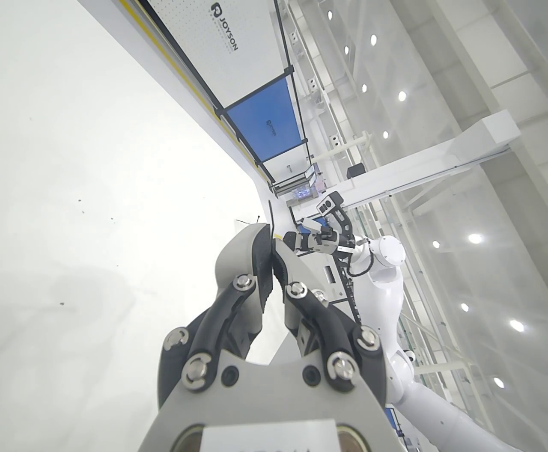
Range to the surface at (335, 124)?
197.8 in from the camera.
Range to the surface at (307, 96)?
195.9 in from the camera.
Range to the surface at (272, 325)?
19.4 in from the camera.
